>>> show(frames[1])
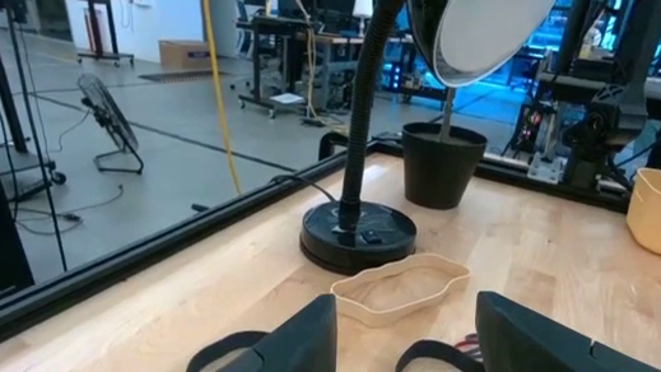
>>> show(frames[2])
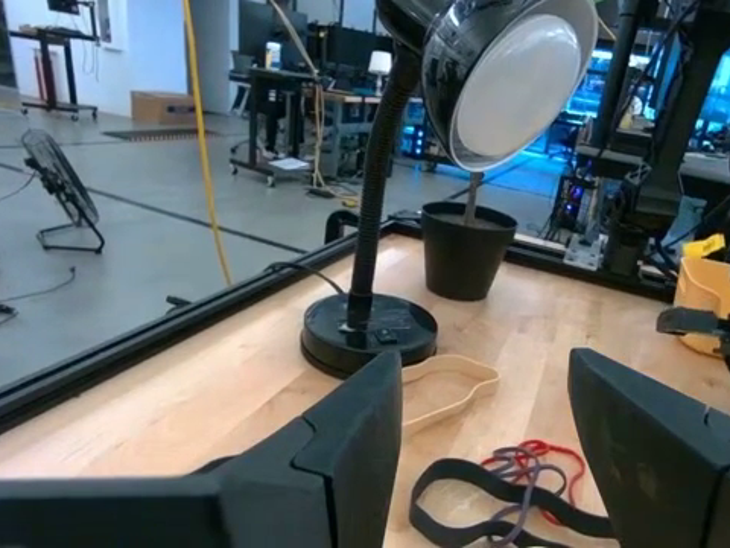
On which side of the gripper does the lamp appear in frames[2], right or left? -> right
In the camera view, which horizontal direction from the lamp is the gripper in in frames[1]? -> left
